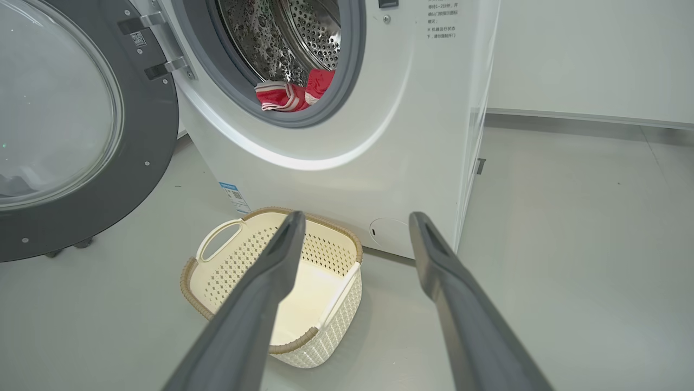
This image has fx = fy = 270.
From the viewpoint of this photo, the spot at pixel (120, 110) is 40 centimetres away.
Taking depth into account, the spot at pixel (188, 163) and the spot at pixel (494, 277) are 120 centimetres apart.
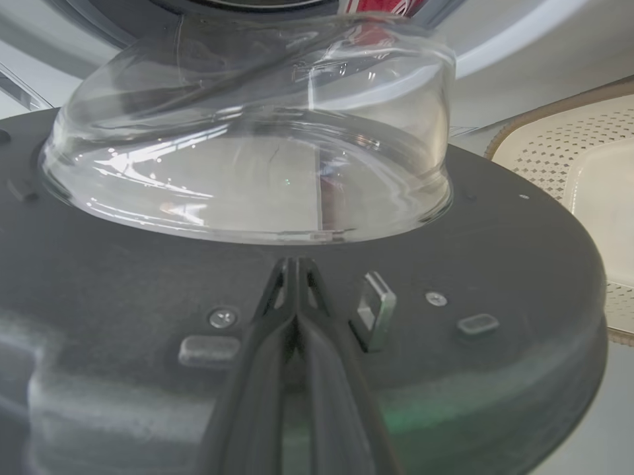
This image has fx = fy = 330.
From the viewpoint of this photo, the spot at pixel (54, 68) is 26 centimetres away.
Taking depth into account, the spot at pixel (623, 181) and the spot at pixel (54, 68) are 58 centimetres apart.
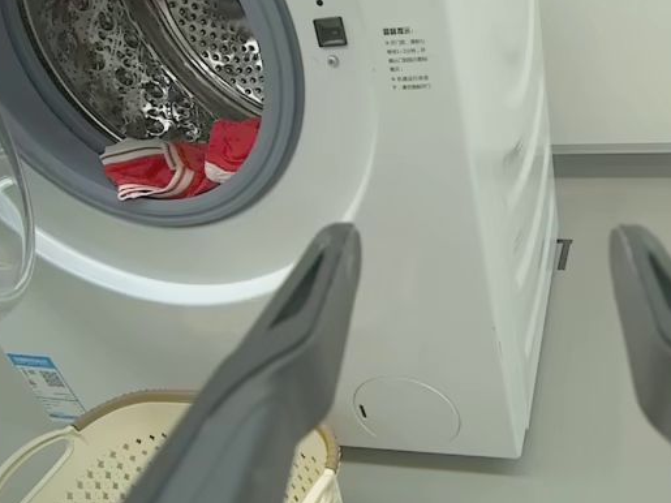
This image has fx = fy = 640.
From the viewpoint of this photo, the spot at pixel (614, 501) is 56 centimetres away.
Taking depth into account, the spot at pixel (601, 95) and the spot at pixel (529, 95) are 32 centimetres apart.
